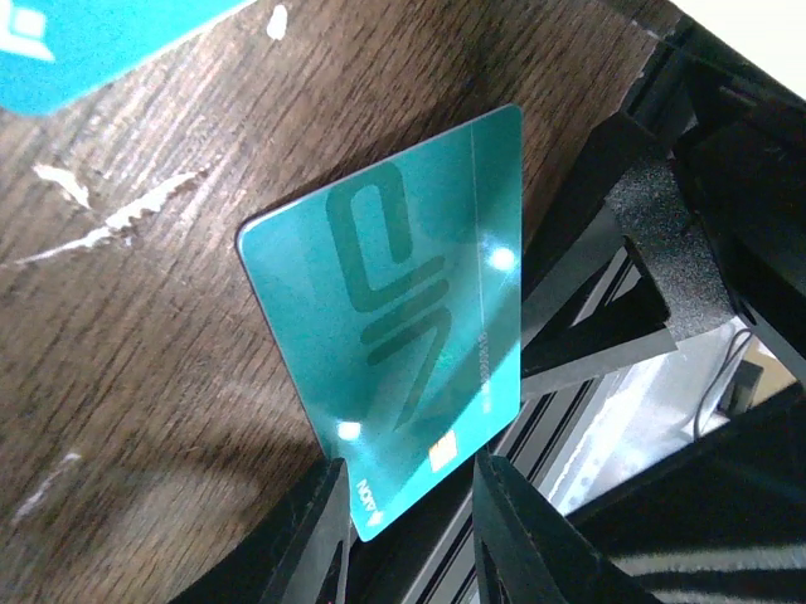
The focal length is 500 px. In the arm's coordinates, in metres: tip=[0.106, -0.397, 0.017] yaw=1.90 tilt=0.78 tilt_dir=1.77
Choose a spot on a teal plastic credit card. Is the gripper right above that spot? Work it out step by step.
Teal plastic credit card: at (384, 276)
Where the gripper would land: (371, 453)
Gap right in the image ≈ 0.004 m
Gap up in the image ≈ 0.040 m
Image right, in the arm's axes = (cos(yaw), sin(yaw)) = (cos(1.90), sin(1.90)) = (-0.323, 0.946)
Image up, in the arm's axes = (-sin(yaw), cos(yaw)) = (-0.946, -0.323)
Move = gap right × image right + gap up × image up = 0.004 × (-0.323, 0.946) + 0.040 × (-0.946, -0.323) = (-0.039, -0.009) m
New position = tip + move = (0.106, -0.397) + (-0.039, -0.009) = (0.067, -0.406) m
Distance to move = √((-0.039)² + (-0.009)²) = 0.040 m
Lined up (within 0.02 m)? 0.040 ≥ 0.02, so no
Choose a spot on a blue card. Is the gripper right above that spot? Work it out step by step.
Blue card: at (63, 49)
Where the gripper would land: (371, 453)
Gap right in the image ≈ -0.033 m
Gap up in the image ≈ 0.077 m
Image right, in the arm's axes = (cos(yaw), sin(yaw)) = (cos(1.90), sin(1.90)) = (-0.323, 0.946)
Image up, in the arm's axes = (-sin(yaw), cos(yaw)) = (-0.946, -0.323)
Move = gap right × image right + gap up × image up = -0.033 × (-0.323, 0.946) + 0.077 × (-0.946, -0.323) = (-0.062, -0.056) m
New position = tip + move = (0.106, -0.397) + (-0.062, -0.056) = (0.044, -0.453) m
Distance to move = √((-0.062)² + (-0.056)²) = 0.084 m
Lined up (within 0.02 m)? 0.084 ≥ 0.02, so no
